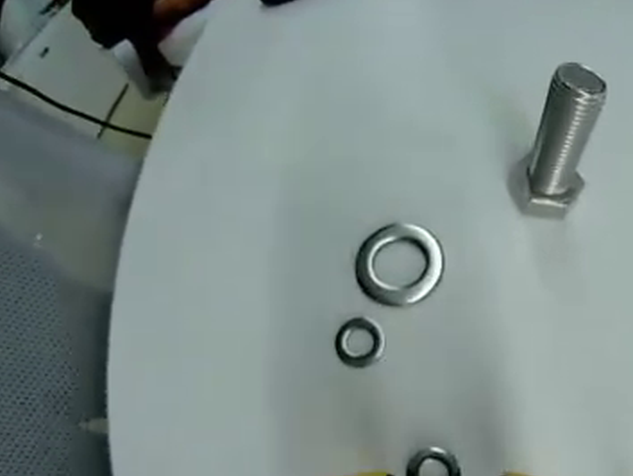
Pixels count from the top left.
depth at the large washer @ column 397, row 263:
14.8 centimetres
depth at the small washer @ column 360, row 344:
13.7 centimetres
real distance the large washer @ column 397, row 263 to the small washer @ column 360, row 344:
3.5 centimetres
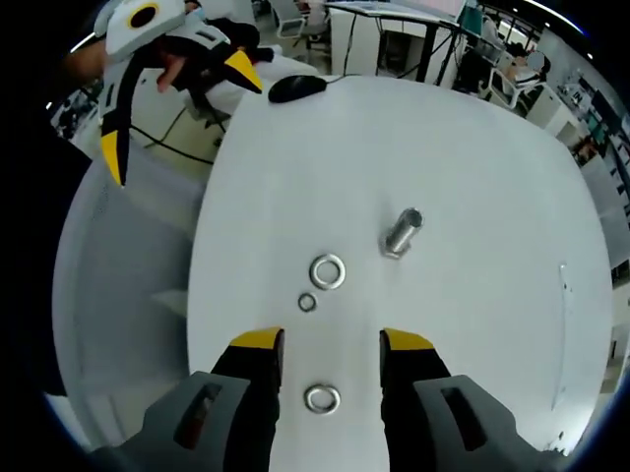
depth at the small washer @ column 307, row 302:
19.2 centimetres
depth at the large washer @ column 327, row 270:
20.2 centimetres
real distance the large upright bolt @ column 402, row 232 to the small washer @ column 307, row 302:
10.7 centimetres
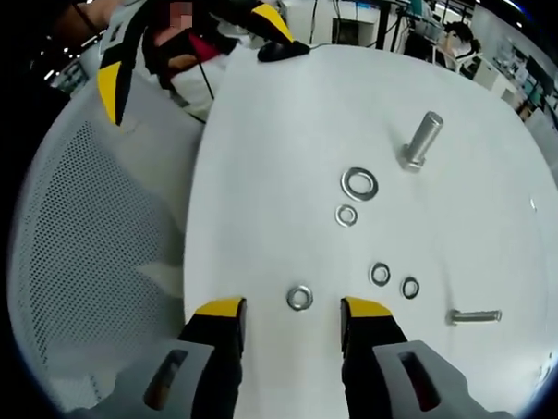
depth at the small washer @ column 300, row 298:
12.9 centimetres
depth at the spot at column 285, row 159:
18.3 centimetres
real distance the spot at column 139, row 183 to the small washer @ column 300, row 298:
16.9 centimetres
